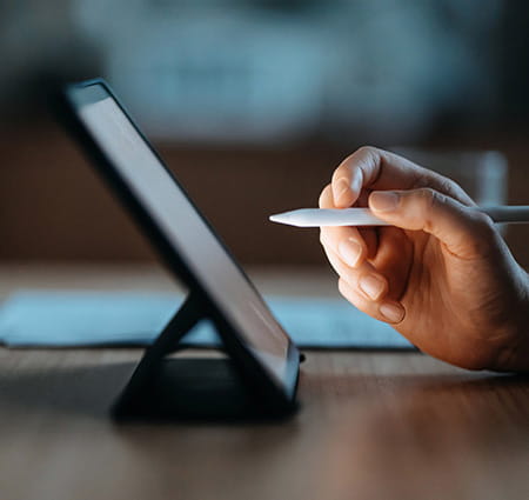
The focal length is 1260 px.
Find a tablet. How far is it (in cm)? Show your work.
Pixel: (182, 237)
Opposite edges: (74, 86), (293, 401)
Apparent size = sqrt((293 - 74)**2 + (401 - 86)**2) = 384 px
True size ~ 17.7 cm
Distance from the camera = focal length * true size / apparent size = 1260 * 17.7 / 384 = 58.1 cm
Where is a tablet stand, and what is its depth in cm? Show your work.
Pixel: (187, 379)
Opposite edges: (135, 370), (276, 415)
Apparent size = sqrt((276 - 135)**2 + (415 - 370)**2) = 148 px
True size ~ 6.9 cm
Distance from the camera = focal length * true size / apparent size = 1260 * 6.9 / 148 = 58.7 cm
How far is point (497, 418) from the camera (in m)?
0.59
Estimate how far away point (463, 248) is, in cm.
62.1
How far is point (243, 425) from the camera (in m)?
0.56
